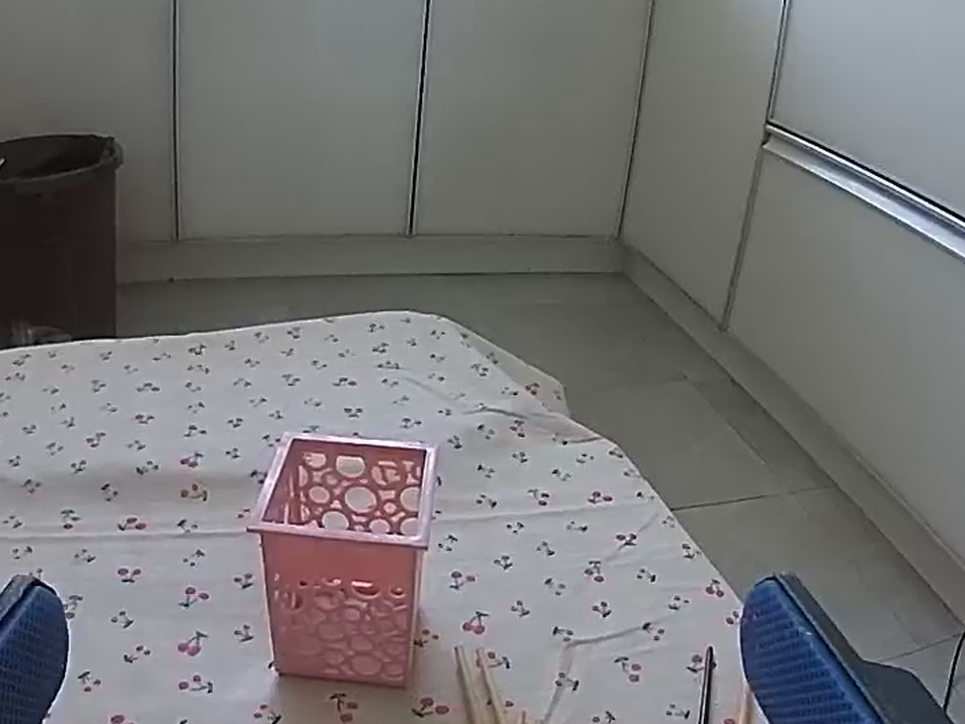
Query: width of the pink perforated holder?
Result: 71 millimeters
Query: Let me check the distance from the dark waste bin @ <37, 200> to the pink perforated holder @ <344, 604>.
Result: 845 millimeters
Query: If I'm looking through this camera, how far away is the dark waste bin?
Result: 1008 millimeters
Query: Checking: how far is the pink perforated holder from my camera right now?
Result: 370 millimeters
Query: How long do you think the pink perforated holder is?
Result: 121 millimeters
